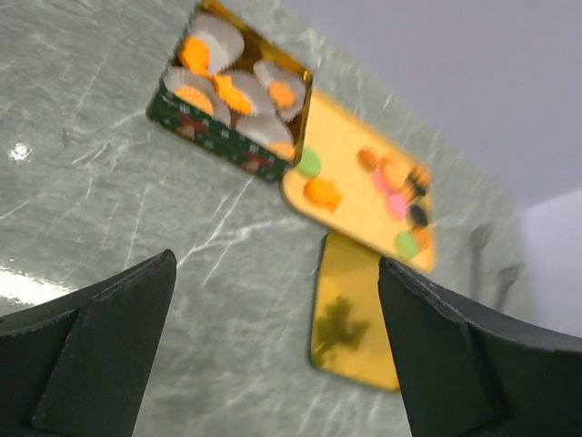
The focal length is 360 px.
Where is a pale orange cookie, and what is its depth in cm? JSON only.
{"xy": [282, 93], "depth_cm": 48.7}
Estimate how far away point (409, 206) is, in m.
0.60
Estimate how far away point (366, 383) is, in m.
0.42
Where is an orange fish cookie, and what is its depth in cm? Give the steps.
Position in the image: (229, 93)
Opposite edges: (215, 74), (248, 115)
Size in the image = √((248 − 215)² + (115 − 74)²) = 53 px
Physical size ≈ 6.0 cm
Depth = focal length × physical size / size in the image = 360 × 6.0 / 53 = 40.8 cm
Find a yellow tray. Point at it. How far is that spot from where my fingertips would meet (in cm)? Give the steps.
Where the fingertips would meet: pixel (275, 263), depth ≈ 14.9 cm
Yellow tray: pixel (350, 346), depth ≈ 42.9 cm
Ahead = object depth − fingertip depth = 42.9 − 14.9 = 28.0 cm
Right of the fingertips ≈ 7.9 cm
Down from the fingertips ≈ 13.4 cm
Distance = √(ahead² + right² + down²) = √(28.0² + 7.9² + 13.4²) = 32.0 cm
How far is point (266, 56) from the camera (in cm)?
47.1
